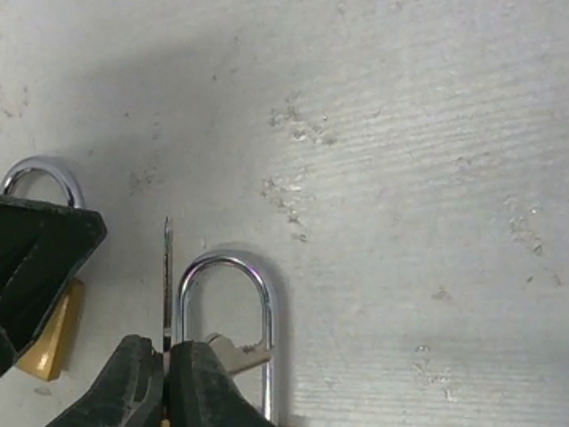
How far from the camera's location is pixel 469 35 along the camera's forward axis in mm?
251

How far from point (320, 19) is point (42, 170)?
0.486 feet

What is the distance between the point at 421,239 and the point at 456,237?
0.01 meters

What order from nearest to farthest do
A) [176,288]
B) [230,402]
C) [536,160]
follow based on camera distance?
[230,402] < [536,160] < [176,288]

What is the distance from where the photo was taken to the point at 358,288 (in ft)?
0.88

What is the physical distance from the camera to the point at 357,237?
267mm

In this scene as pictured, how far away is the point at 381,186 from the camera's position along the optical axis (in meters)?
0.26

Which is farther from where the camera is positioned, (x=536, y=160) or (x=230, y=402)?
(x=536, y=160)

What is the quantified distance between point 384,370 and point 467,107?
0.322 feet

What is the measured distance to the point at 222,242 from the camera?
11.40 inches

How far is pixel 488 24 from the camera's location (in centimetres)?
24.9

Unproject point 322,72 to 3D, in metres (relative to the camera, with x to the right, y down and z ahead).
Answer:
(0.013, -0.053, 0.271)

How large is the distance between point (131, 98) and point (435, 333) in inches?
6.31

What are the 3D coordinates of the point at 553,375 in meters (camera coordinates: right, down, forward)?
(0.088, 0.054, 0.243)

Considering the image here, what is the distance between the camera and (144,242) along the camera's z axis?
0.997 ft

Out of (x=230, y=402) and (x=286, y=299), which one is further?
(x=286, y=299)

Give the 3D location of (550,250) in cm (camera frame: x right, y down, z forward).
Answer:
(8.6, 1.3, 24.3)

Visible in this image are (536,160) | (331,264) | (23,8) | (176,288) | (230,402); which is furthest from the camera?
(23,8)

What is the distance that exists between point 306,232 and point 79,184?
0.11m

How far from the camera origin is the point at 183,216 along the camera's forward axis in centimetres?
29.6

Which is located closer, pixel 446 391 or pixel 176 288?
pixel 446 391

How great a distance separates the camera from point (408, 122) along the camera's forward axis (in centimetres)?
25.9

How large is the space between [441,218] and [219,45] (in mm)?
112
